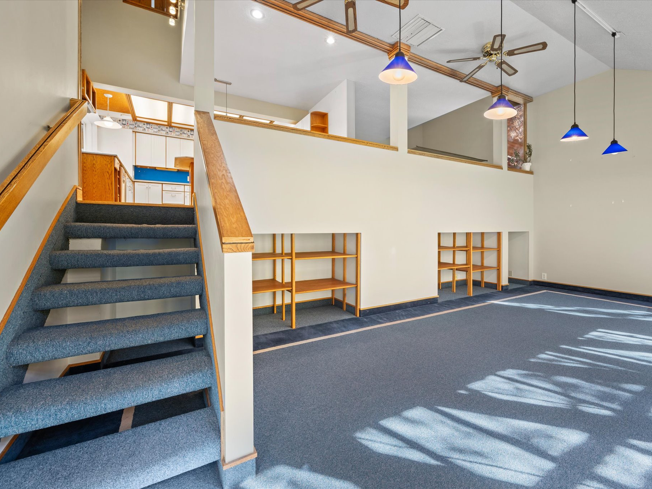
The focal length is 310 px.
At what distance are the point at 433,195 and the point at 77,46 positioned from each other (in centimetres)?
482

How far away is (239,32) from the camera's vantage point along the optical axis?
167 inches

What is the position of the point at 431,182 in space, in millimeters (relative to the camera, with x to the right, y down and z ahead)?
(1770, -1043, 5045)

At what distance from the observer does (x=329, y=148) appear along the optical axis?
411cm

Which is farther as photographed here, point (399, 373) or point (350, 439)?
point (399, 373)

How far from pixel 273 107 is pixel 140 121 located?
4.04 m

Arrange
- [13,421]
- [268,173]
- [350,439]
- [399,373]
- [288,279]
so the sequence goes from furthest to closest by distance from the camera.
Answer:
[288,279]
[268,173]
[399,373]
[350,439]
[13,421]

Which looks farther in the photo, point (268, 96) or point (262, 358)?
point (268, 96)

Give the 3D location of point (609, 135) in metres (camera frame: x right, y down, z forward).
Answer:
(5.20, -2.00, 5.35)

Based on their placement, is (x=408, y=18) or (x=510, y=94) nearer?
(x=408, y=18)

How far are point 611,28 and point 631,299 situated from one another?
436cm

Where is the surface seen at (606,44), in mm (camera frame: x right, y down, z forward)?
(4207, -3000, 4382)

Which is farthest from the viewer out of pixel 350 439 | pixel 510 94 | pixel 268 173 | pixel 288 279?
pixel 510 94

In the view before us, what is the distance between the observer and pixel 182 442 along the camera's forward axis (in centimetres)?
154

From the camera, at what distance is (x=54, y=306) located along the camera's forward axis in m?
2.05

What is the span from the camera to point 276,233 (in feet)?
12.8

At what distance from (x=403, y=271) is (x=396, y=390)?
8.61 ft

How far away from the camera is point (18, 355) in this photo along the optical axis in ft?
5.54

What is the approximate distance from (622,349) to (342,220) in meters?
3.41

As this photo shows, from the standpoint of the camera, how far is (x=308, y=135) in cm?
397

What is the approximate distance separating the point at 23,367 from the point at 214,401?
42.6 inches

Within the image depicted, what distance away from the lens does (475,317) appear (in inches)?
167

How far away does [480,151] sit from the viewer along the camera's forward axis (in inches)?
303
